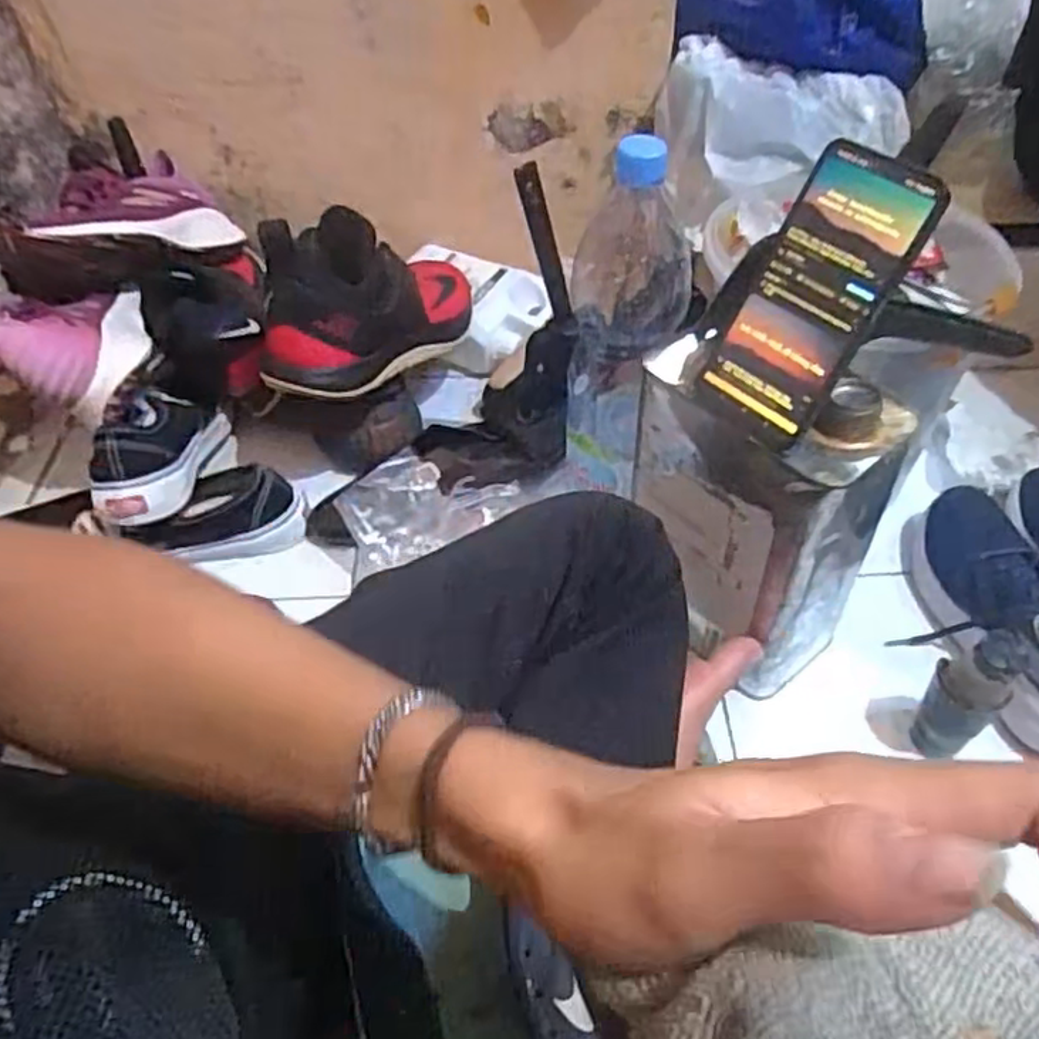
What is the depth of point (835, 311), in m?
0.49
